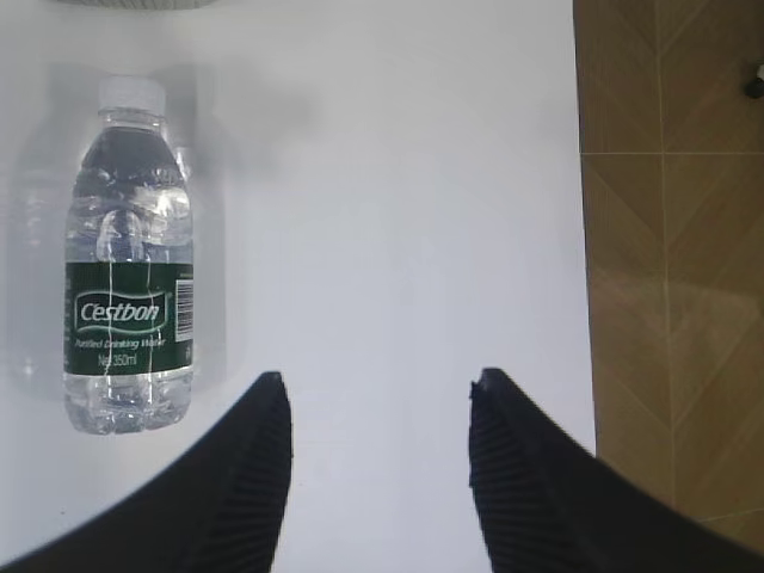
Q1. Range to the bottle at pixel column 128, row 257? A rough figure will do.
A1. ~28 centimetres

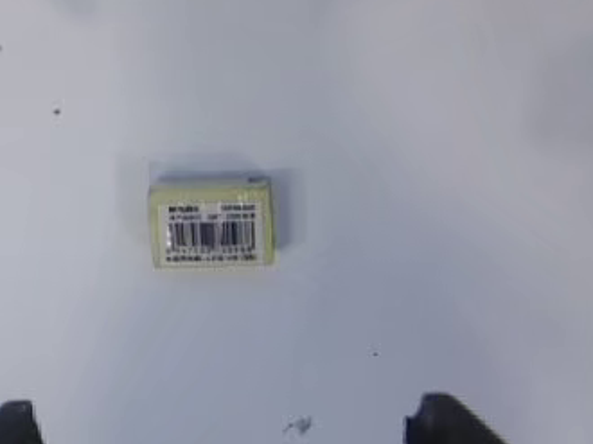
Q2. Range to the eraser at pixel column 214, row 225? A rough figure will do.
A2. ~23 centimetres

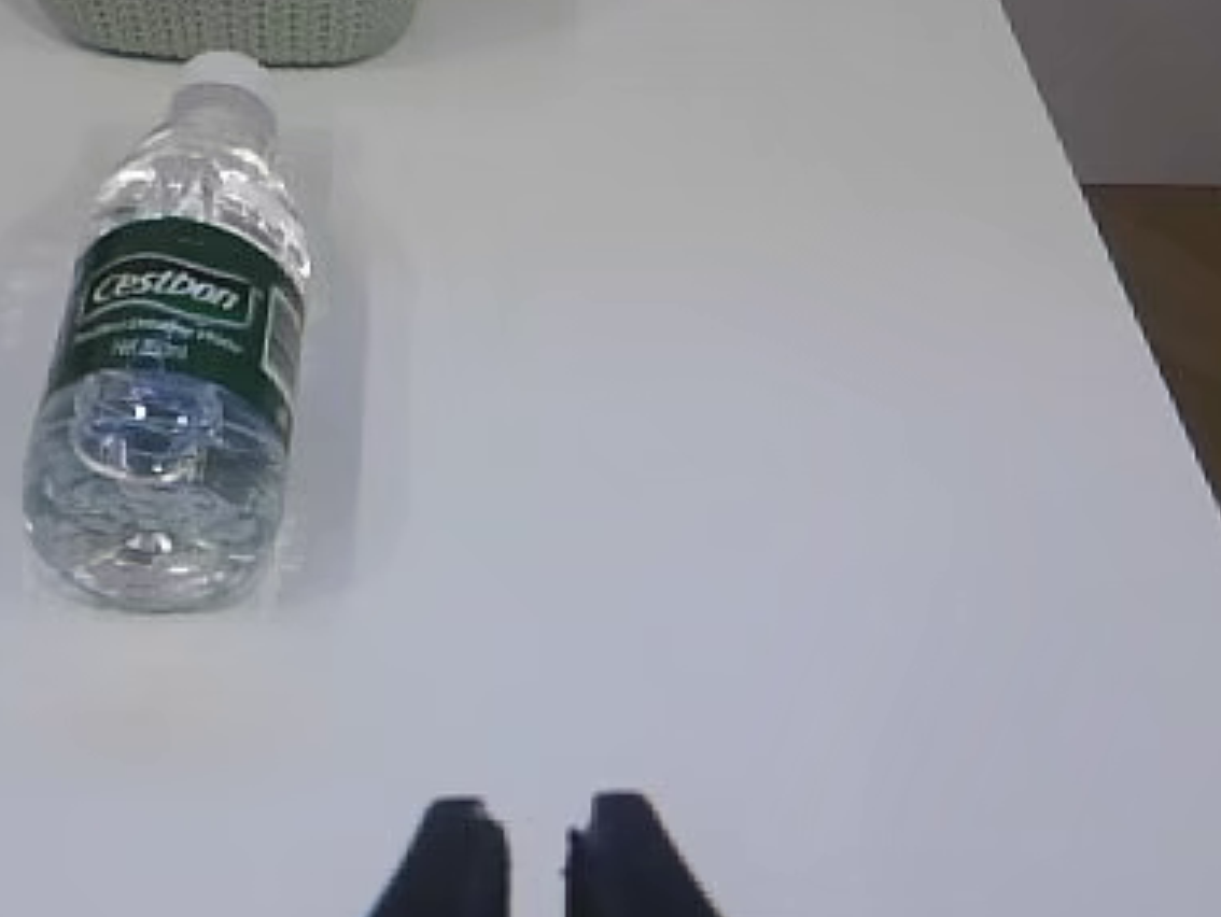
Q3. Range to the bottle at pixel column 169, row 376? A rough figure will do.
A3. ~37 centimetres

